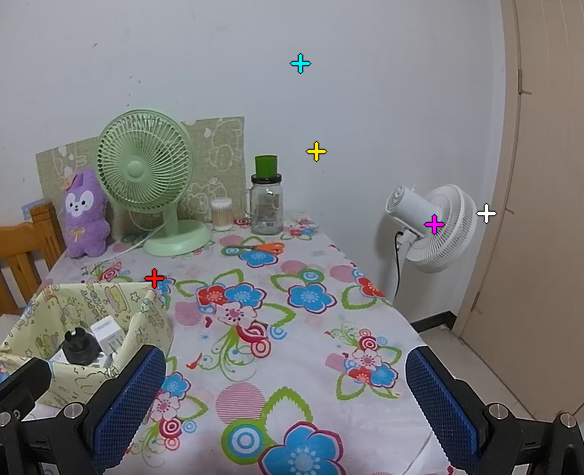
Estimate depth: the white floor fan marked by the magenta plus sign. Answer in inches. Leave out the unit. 31.0
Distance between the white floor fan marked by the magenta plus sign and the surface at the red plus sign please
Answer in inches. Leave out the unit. 29.4
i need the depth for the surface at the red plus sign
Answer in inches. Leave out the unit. 20.6
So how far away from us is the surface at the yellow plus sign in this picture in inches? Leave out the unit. 31.9
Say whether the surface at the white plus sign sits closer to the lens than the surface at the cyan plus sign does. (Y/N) N
